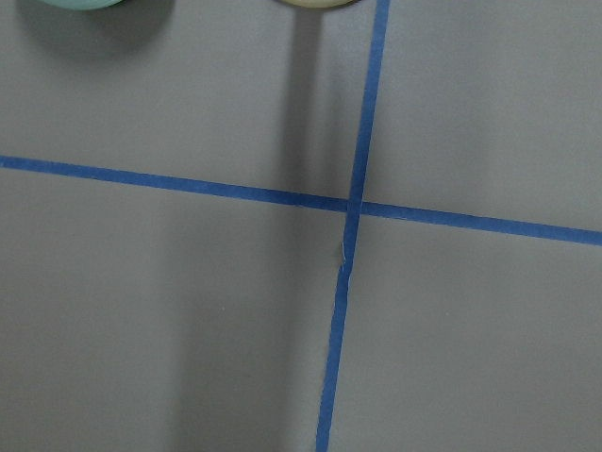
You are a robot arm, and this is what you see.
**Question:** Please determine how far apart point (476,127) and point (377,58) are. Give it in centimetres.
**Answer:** 9.1 cm

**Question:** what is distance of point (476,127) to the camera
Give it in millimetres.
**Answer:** 327 mm

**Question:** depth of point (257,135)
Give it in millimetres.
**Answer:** 339 mm

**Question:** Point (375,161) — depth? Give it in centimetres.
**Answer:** 33.2 cm

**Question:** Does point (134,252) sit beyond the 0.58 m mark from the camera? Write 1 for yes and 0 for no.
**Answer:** 0

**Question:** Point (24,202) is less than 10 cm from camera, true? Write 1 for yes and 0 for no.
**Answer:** 0

